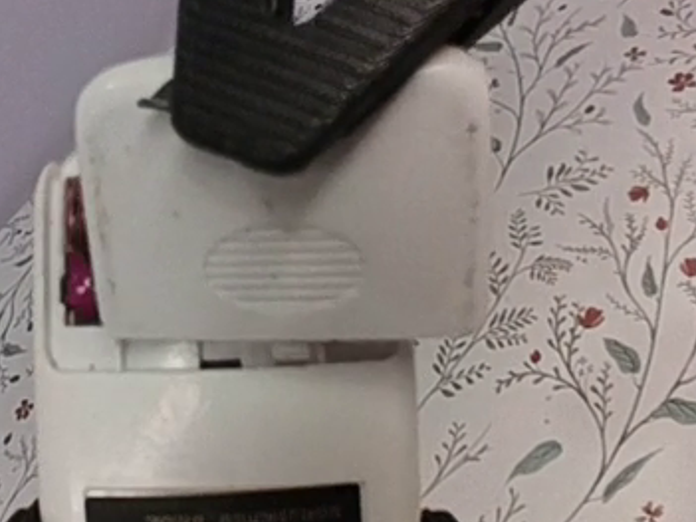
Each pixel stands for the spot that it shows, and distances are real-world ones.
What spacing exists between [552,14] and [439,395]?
0.319 m

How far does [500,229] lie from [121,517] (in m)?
0.310

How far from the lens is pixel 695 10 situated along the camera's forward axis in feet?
1.373

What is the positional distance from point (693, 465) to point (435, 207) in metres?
0.231

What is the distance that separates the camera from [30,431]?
1.304 feet

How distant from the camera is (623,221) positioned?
33.5cm

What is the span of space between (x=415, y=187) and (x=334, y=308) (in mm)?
17

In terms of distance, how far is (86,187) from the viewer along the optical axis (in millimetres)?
75

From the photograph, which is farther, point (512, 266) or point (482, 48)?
point (482, 48)

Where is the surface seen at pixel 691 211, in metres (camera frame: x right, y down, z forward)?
(0.178, -0.022, 0.321)

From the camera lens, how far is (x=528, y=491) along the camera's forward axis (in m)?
0.266

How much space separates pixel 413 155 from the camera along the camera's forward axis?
0.238 feet

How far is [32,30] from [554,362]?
0.596 meters

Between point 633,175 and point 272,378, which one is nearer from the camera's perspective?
point 272,378

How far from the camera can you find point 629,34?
0.430 m

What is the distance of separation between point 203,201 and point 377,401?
0.037 meters

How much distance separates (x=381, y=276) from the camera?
77 millimetres

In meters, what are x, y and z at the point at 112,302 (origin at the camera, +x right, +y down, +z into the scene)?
(-0.029, 0.005, 0.079)

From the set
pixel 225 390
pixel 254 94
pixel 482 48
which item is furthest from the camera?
pixel 482 48

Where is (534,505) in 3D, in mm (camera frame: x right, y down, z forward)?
(78, 100, 261)

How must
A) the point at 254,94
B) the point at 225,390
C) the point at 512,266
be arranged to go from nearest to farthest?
the point at 254,94 → the point at 225,390 → the point at 512,266

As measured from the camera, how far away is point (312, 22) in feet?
0.215

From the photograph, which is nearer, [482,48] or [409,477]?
[409,477]
